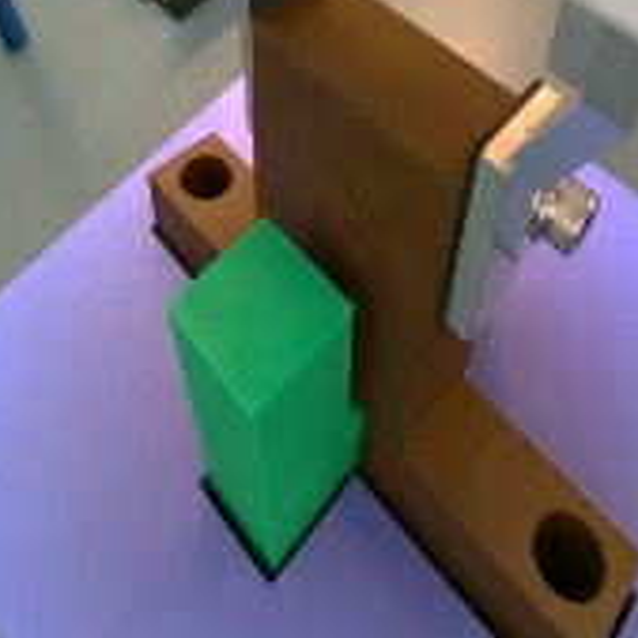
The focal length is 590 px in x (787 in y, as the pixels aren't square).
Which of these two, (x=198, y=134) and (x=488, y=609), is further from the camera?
(x=198, y=134)

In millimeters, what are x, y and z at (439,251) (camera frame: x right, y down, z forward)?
(26, -11, 124)

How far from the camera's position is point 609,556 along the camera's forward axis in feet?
0.508

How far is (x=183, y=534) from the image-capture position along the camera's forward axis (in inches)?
6.91

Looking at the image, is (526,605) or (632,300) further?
(632,300)

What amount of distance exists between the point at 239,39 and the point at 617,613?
301 millimetres

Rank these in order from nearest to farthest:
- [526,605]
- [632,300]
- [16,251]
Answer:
[526,605]
[632,300]
[16,251]

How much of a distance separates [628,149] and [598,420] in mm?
161

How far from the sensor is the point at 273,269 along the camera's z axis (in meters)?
0.143

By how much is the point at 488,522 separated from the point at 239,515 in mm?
69

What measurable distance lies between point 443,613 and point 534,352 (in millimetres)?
70

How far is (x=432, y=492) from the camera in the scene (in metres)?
0.165

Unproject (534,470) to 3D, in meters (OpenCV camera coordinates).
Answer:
(0.062, 0.032, 0.167)

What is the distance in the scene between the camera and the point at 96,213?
0.758 feet

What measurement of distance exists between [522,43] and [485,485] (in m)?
0.236

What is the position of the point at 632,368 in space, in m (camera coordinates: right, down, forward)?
(0.100, 0.012, 0.185)

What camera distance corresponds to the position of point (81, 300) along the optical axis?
0.214 m

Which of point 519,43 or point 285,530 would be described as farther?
point 519,43

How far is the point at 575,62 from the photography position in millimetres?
97

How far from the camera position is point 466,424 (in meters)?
0.175

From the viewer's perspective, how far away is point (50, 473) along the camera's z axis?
0.187m

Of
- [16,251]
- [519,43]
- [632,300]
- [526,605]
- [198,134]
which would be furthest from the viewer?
[519,43]
